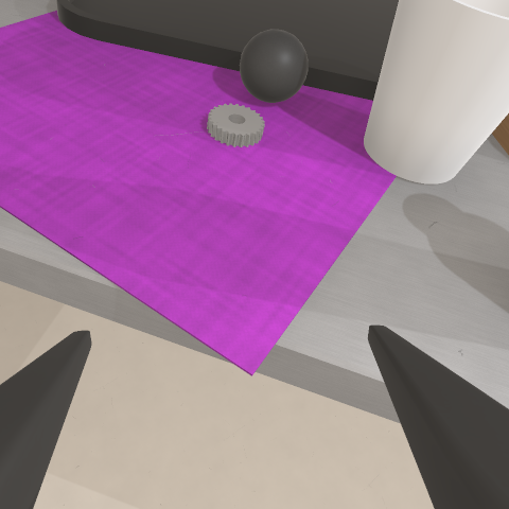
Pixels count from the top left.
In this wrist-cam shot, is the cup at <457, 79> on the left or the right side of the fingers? Right
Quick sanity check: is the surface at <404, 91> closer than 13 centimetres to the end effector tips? No
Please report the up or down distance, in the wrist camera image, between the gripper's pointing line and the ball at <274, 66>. Up by 4.0 centimetres
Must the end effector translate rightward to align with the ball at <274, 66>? Yes
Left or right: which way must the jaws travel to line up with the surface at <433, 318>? Right
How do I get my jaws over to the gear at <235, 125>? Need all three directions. Right by 0.5 centimetres, then up by 1.0 centimetres, then forward by 19.4 centimetres
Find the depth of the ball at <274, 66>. 28.2 centimetres
